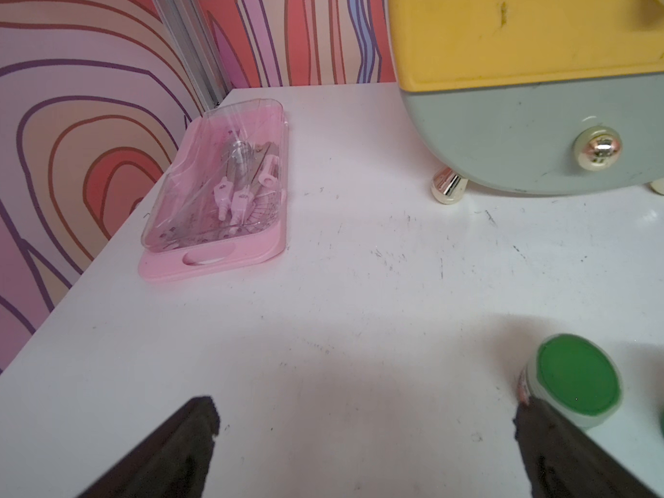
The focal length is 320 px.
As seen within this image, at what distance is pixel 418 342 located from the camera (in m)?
0.186

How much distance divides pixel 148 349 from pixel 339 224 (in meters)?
0.148

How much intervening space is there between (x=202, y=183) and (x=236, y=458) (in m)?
0.210

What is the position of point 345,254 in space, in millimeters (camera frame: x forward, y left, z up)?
(235, -11, -3)

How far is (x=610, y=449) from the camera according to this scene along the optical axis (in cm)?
13.9

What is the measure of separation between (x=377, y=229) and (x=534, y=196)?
0.402ft

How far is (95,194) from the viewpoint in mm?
333

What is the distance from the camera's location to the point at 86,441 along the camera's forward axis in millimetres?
195

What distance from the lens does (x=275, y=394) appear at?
0.612ft

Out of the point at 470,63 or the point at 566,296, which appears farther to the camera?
the point at 566,296

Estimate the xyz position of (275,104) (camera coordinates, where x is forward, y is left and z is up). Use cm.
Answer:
(34.7, 5.8, 14.5)

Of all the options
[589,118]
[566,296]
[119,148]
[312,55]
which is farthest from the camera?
[312,55]

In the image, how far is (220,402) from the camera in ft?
0.626

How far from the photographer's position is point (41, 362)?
0.768 ft

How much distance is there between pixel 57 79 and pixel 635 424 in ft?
1.501

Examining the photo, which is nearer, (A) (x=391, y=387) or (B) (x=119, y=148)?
(A) (x=391, y=387)

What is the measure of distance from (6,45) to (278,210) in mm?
231

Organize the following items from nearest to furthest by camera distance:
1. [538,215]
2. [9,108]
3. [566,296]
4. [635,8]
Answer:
[635,8]
[566,296]
[538,215]
[9,108]

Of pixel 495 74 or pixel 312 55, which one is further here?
pixel 312 55

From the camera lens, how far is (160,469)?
82 millimetres

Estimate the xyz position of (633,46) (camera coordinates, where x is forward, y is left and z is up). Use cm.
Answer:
(13.0, -13.7, 8.6)

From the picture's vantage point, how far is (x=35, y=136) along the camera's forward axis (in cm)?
28.4

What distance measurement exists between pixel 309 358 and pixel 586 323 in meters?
0.158
